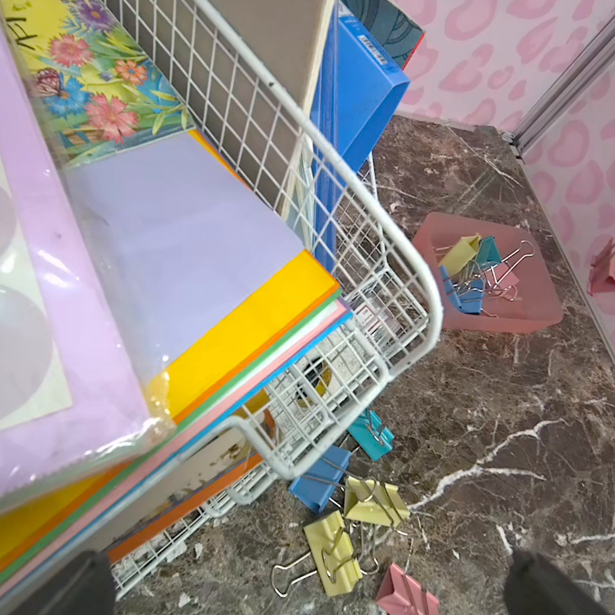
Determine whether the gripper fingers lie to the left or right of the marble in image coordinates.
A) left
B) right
A
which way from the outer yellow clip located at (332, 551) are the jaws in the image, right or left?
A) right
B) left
B
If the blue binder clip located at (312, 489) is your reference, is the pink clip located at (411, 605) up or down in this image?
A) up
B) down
B
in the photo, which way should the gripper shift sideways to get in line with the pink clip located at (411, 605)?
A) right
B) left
A
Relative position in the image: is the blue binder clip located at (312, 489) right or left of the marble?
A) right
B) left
B
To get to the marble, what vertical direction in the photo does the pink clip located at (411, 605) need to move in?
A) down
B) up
B
